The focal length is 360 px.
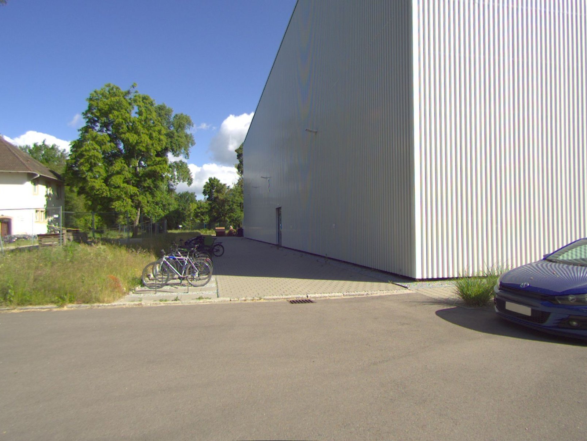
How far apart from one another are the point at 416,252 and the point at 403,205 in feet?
4.12

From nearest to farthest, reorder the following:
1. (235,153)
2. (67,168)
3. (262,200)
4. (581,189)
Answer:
(581,189) → (262,200) → (67,168) → (235,153)

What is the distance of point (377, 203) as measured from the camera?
1142 cm

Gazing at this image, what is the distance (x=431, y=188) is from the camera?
31.7 feet

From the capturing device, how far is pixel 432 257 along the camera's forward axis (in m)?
9.63

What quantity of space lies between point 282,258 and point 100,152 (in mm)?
39521

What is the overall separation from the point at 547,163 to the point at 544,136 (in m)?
0.72

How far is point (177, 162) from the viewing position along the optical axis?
61669mm

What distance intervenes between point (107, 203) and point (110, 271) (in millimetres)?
39161

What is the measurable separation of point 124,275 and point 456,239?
8.87 m

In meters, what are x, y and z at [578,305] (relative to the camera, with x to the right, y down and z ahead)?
(3.67, 1.06, 4.82)

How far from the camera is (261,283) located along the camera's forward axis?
29.8ft

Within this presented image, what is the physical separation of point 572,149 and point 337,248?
808 cm

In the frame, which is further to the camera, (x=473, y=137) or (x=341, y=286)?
(x=473, y=137)

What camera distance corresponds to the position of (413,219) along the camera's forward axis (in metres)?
9.49

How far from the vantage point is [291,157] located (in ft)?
75.2

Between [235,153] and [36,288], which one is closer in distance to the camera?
[36,288]

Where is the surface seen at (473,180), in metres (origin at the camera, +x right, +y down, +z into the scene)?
(4.83, -1.02, 9.97)

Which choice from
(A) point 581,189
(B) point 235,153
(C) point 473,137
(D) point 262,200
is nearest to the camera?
(C) point 473,137

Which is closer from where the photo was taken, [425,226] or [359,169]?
[425,226]

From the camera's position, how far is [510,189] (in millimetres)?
10264

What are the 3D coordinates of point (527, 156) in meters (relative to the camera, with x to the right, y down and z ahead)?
(6.49, -1.72, 10.36)

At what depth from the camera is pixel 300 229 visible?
2084cm
